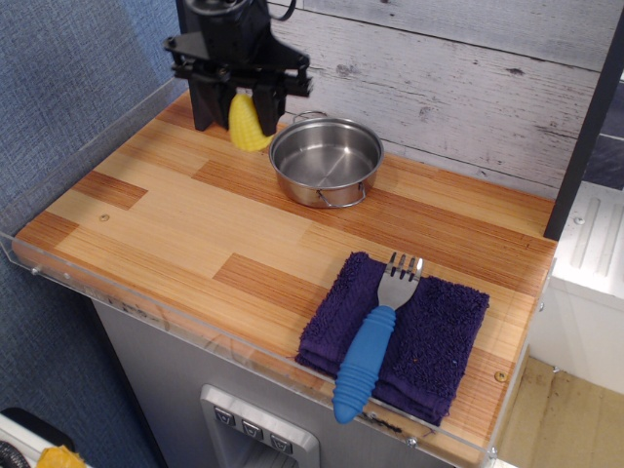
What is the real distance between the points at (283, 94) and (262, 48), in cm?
3.3
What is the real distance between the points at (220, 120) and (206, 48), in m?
0.057
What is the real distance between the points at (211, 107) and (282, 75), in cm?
6.0
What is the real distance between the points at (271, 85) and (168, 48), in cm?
7.6
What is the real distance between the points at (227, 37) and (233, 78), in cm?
4.1
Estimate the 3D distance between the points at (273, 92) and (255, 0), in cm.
5.8
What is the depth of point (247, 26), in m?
0.369
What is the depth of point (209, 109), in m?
0.430
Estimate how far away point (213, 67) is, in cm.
41.2
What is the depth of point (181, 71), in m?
0.418
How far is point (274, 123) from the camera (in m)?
0.422
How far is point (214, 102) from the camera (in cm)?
42.1
